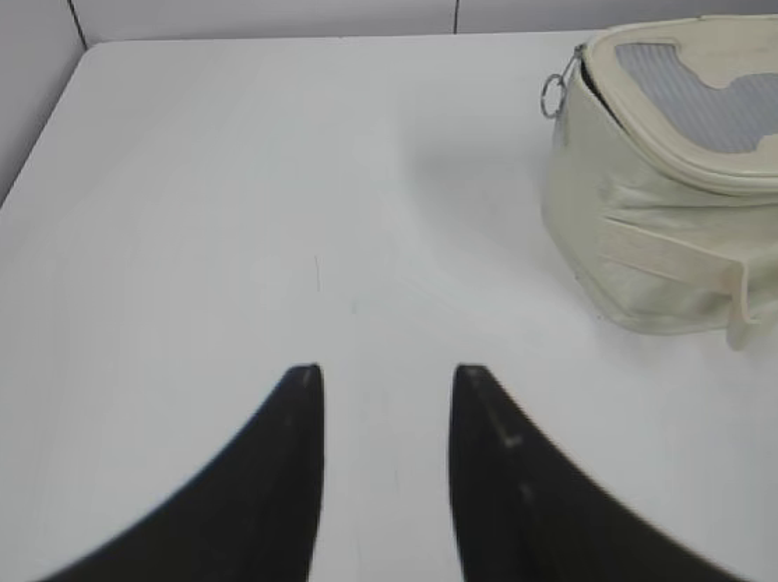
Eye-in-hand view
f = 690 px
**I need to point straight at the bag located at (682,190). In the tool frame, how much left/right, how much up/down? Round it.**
16 centimeters to the right / 4 centimeters down

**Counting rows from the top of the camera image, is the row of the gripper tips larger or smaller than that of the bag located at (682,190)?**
larger

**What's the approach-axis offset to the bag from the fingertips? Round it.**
26 centimeters

